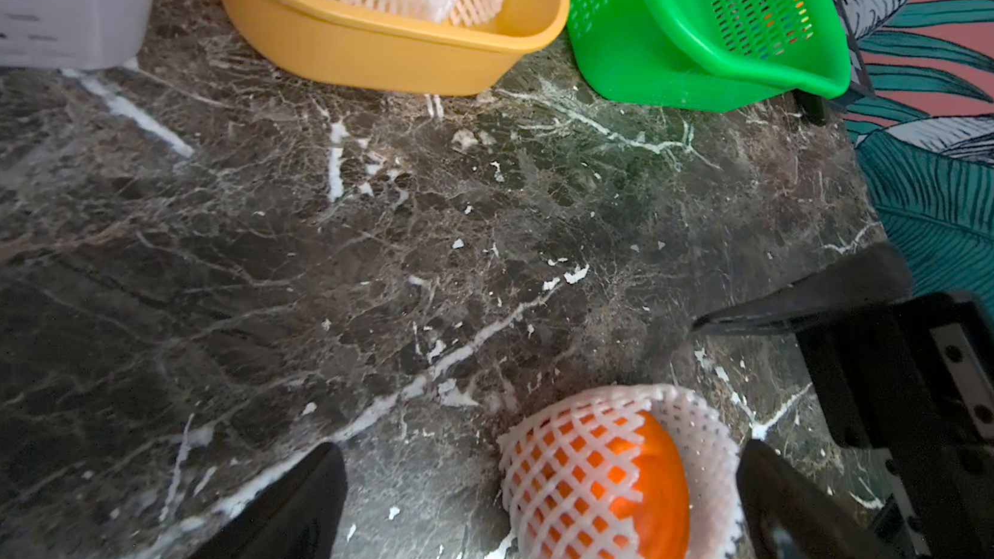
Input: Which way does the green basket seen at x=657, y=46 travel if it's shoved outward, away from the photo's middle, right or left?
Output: Right
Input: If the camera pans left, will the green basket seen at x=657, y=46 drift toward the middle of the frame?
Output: No
